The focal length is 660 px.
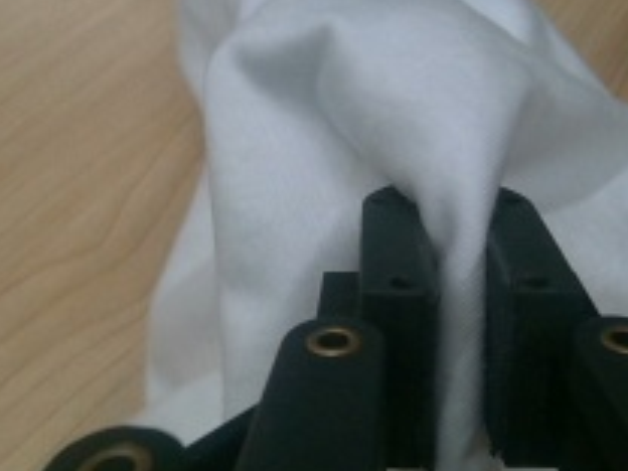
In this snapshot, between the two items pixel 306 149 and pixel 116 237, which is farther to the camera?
pixel 116 237

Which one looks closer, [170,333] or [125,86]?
[170,333]

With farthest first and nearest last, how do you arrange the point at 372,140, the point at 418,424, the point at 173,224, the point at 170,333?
the point at 173,224 → the point at 170,333 → the point at 372,140 → the point at 418,424

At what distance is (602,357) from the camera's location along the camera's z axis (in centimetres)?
6.6

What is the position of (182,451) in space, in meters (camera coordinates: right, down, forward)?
(-0.012, 0.020, 0.062)

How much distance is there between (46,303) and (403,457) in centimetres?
15.0

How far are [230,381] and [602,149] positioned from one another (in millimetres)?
101

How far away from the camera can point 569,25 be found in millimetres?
233

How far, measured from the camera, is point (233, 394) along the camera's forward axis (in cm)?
12.6

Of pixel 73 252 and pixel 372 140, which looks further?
pixel 73 252

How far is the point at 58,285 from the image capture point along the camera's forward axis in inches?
8.01

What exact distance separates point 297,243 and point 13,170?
148 millimetres

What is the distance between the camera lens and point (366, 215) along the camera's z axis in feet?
0.321

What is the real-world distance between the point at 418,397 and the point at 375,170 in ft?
0.164

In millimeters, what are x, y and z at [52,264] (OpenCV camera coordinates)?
(-79, 8, 208)

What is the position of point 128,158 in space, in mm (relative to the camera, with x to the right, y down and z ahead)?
(-62, -26, 226)

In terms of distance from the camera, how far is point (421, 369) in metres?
0.079

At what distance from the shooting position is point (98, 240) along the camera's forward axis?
21.0 cm

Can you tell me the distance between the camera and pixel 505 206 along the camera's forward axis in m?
0.098

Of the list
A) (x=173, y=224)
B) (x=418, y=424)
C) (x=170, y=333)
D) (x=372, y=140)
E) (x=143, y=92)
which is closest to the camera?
(x=418, y=424)

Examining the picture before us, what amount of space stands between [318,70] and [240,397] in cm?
6.3

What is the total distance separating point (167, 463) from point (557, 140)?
0.351ft

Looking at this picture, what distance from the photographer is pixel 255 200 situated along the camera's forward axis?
4.86 inches
